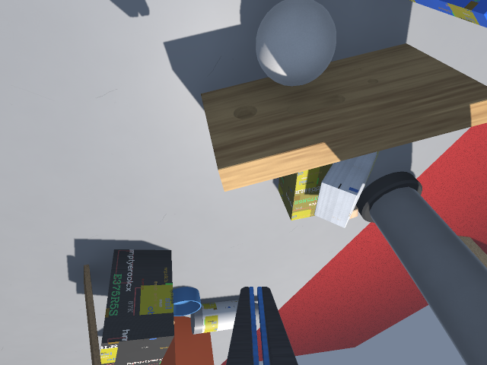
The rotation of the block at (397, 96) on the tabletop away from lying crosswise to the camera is 9°.
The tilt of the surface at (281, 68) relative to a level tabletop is 39°.
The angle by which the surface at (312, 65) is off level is 11°.
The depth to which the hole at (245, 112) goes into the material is 0.3 inches.
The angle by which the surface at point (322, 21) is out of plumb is 41°.
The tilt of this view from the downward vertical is 46°.
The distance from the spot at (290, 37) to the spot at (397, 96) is 3.4 inches.
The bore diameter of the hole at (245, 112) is 0.7 inches.
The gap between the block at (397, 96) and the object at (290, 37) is 0.2 inches.
